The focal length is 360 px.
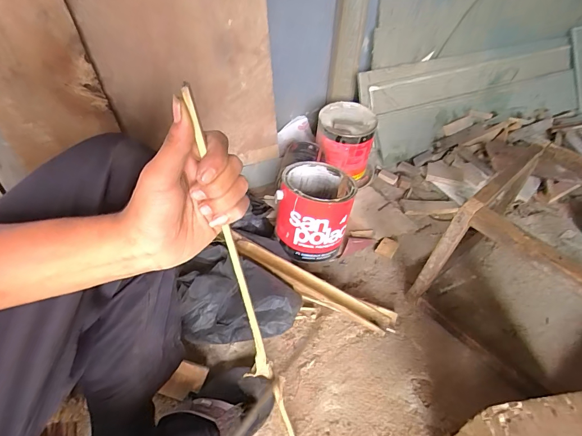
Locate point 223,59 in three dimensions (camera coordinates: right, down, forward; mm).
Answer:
(-139, -326, 737)

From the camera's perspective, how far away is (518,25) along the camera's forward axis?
119.0cm

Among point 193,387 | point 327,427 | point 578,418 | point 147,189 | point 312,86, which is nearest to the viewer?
point 147,189

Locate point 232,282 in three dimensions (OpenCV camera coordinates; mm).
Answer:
(-100, 109, 609)

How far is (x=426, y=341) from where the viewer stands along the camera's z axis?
67.6cm

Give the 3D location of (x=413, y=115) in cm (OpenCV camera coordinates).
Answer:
(35.8, -30.0, 105.2)

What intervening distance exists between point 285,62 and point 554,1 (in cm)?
94.4

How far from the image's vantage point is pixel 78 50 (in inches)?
25.33

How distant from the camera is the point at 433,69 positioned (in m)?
1.077

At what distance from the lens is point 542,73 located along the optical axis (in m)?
1.253

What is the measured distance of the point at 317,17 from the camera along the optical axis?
3.734 ft

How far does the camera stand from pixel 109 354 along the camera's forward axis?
41.2 centimetres

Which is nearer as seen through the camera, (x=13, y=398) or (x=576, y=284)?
(x=13, y=398)

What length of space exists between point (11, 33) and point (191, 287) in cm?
50.7

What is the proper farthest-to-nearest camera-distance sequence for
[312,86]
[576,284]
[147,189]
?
1. [312,86]
2. [576,284]
3. [147,189]

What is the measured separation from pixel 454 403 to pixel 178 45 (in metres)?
0.808

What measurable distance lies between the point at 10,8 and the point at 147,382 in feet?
2.004

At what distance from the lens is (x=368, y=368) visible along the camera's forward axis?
0.635m

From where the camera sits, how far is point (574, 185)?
0.991 metres

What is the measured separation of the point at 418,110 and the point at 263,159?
485mm

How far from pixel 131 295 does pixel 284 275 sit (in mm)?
315

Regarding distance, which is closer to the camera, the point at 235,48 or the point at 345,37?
the point at 235,48

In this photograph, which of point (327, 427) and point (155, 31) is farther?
point (155, 31)
